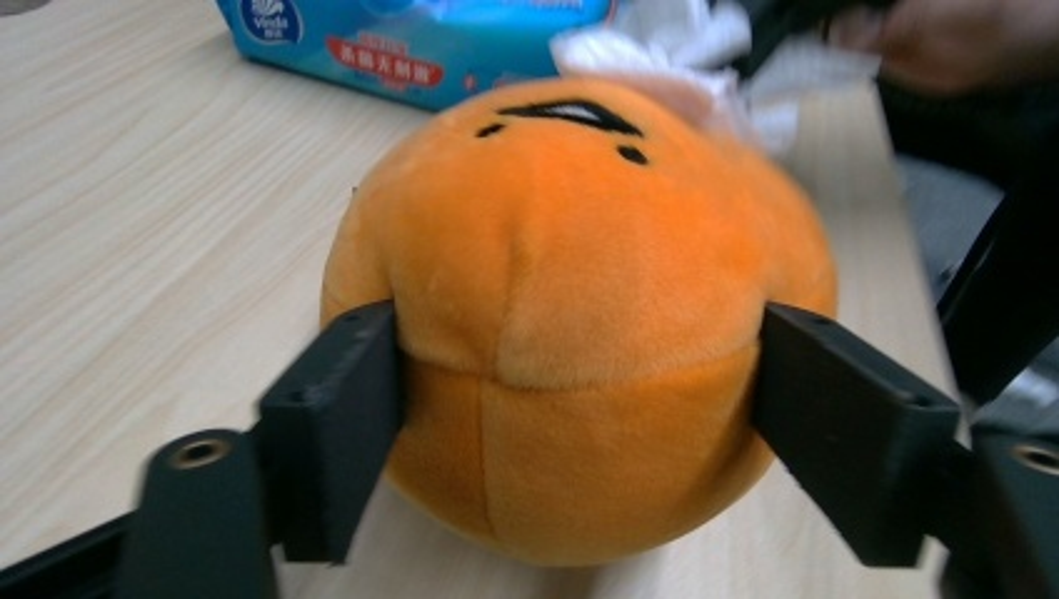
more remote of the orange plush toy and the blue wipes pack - the blue wipes pack
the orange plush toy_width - 7.6 cm
